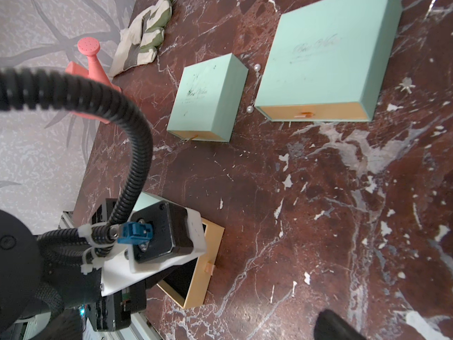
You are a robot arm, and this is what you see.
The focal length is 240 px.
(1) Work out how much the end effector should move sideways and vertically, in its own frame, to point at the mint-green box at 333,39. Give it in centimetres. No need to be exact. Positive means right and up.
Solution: +11, +10
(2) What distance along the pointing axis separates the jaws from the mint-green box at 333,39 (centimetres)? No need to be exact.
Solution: 16
